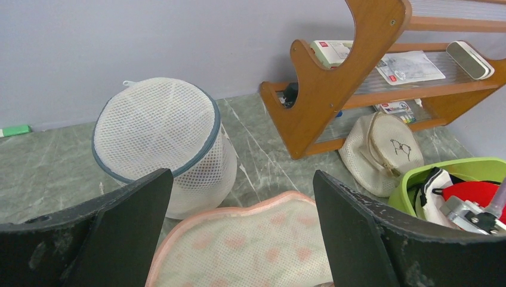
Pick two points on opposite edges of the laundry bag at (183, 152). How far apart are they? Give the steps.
Physical span ≈ 20.2 cm
Endpoints: (109, 101), (231, 186)
Span in pixels = √((231 - 109)² + (186 - 101)²) = 149 px
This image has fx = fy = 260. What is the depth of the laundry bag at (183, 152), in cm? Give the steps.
Distance from the camera = focal length · physical span / span in pixels = 260 · 20.2 / 149 = 35.2 cm
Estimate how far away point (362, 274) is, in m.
0.083
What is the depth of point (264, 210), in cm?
37.8
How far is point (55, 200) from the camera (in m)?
0.354
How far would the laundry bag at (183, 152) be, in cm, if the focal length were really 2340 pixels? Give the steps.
Distance from the camera = focal length · physical span / span in pixels = 2340 · 20.2 / 149 = 317.2 cm
